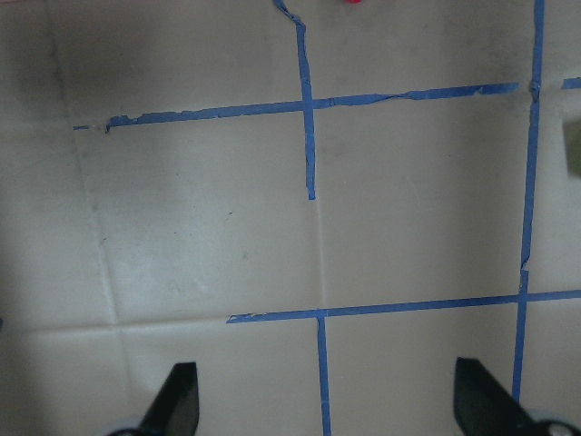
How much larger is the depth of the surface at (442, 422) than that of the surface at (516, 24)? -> The surface at (442, 422) sits 11.8 centimetres further back.
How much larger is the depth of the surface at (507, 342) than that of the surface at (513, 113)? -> The surface at (507, 342) sits 6.8 centimetres further back.
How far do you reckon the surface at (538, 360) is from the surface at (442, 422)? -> About 14.3 centimetres.
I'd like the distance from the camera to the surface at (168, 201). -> Its depth is about 46.8 centimetres.
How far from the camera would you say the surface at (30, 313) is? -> 50.3 centimetres from the camera.
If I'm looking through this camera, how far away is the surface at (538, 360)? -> The camera is 51.6 centimetres from the surface at (538, 360).
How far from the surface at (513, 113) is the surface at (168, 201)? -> Looks like 38.2 centimetres.
